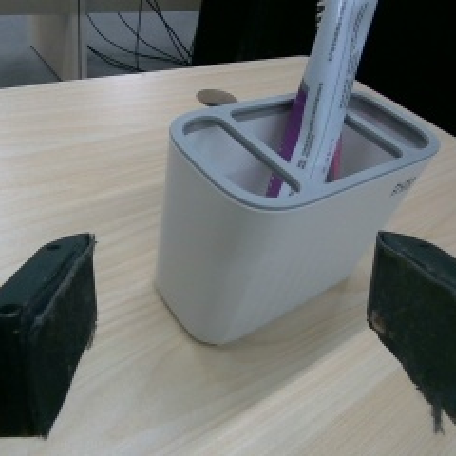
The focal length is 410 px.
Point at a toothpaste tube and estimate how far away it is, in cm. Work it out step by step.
Pixel: (312, 137)
Edge pixels: (301, 82), (351, 93)
Apparent size = sqrt((351 - 301)**2 + (93 - 82)**2) = 51 px
True size ~ 2.8 cm
Depth = focal length * true size / apparent size = 410 * 2.8 / 51 = 22.5 cm
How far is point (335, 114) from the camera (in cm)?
21.9
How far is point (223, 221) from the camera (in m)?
0.172
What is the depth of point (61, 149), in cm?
35.4
